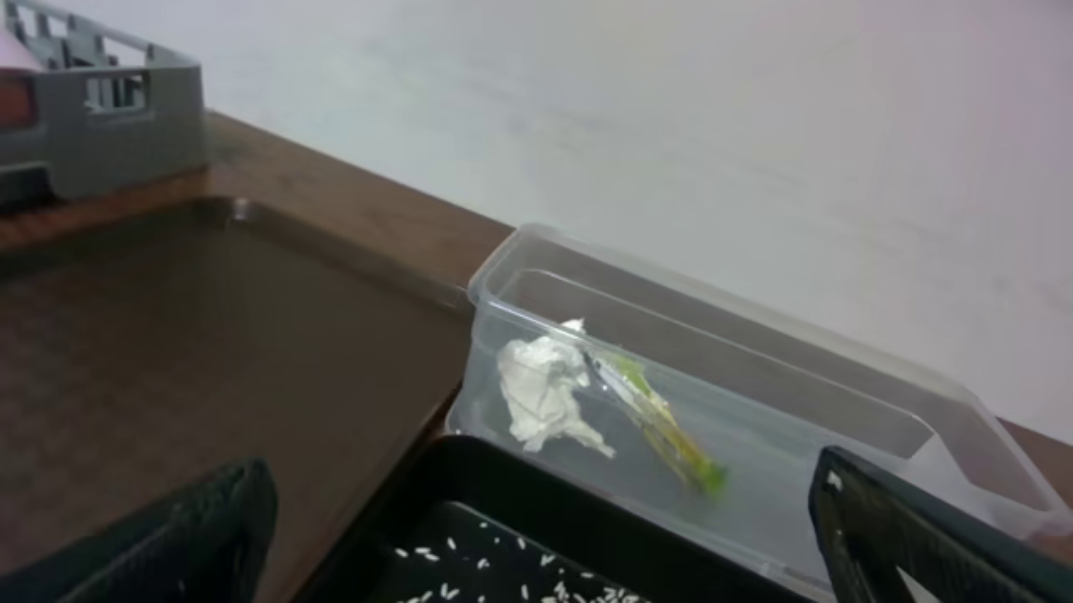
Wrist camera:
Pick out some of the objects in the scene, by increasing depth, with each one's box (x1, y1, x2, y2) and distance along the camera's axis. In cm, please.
- black tray: [297, 436, 806, 603], 28.7 cm
- crumpled white tissue: [496, 337, 615, 457], 30.6 cm
- brown tray: [0, 199, 468, 601], 31.7 cm
- clear plastic container: [448, 226, 1071, 600], 39.0 cm
- gray plastic basket: [0, 0, 206, 203], 45.4 cm

